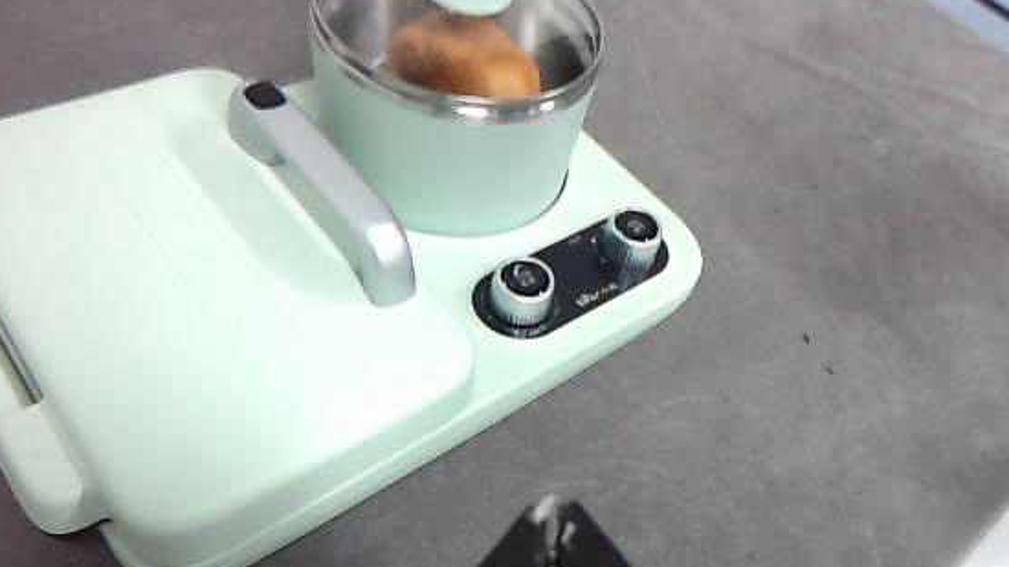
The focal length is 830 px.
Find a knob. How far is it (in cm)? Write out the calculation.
Pixel: (521, 283)
Edges: (521, 259), (521, 325)
Size in the image = 325 - 259 = 66 px
Real size ≈ 3.6 cm
Depth = focal length * real size / size in the image = 830 * 3.6 / 66 = 45.3 cm
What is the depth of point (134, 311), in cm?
36.1
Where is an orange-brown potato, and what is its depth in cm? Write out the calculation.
Pixel: (443, 50)
Edges: (392, 41), (536, 68)
Size in the image = sqrt((536 - 392)^2 + (68 - 41)^2) = 147 px
Real size ≈ 8.1 cm
Depth = focal length * real size / size in the image = 830 * 8.1 / 147 = 45.7 cm
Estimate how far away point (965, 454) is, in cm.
52.1
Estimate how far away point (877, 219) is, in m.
0.655
